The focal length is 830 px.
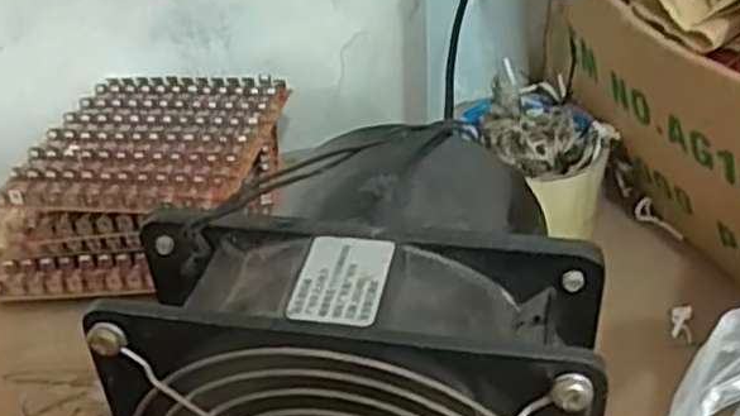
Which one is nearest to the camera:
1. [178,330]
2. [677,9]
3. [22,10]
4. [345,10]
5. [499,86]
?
[178,330]

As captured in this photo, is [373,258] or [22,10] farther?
[22,10]

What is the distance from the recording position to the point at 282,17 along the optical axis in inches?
21.73

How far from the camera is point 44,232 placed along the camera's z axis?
41.8 cm

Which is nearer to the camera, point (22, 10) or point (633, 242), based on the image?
point (633, 242)

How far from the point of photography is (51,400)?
0.377 meters

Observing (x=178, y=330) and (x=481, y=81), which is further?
(x=481, y=81)

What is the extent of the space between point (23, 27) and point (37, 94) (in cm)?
4.5

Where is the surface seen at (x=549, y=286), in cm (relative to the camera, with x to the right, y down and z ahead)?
(4.3, 1.9, 20.3)

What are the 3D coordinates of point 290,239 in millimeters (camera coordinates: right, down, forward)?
(-20, 8, 211)

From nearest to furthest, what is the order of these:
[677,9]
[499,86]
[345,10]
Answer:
[677,9]
[499,86]
[345,10]

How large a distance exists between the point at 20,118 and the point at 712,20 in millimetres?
410

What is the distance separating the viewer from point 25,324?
16.43 inches

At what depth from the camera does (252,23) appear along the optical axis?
1.799 feet

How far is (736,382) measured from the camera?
10.42 inches

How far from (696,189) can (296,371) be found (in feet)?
0.888

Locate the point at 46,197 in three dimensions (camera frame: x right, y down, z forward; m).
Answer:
(-0.164, -0.005, 0.418)

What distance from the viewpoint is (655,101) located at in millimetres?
373

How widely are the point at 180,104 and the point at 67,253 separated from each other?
0.378 feet

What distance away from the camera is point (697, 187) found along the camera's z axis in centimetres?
38.9

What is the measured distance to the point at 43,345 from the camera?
40.5 cm

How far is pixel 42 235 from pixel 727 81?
32.3cm

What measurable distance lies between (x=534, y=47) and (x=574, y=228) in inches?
5.60
